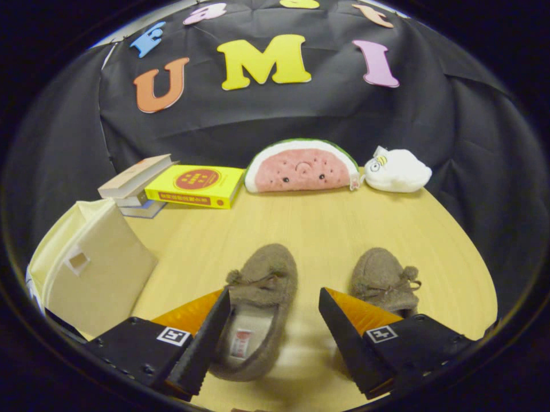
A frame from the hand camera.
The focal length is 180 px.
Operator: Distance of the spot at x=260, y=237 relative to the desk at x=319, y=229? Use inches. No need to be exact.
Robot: 5
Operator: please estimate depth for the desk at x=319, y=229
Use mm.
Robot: 360
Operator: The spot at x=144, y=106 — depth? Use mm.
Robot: 606
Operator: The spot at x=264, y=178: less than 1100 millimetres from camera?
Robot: yes
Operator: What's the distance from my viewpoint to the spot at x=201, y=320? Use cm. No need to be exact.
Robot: 9
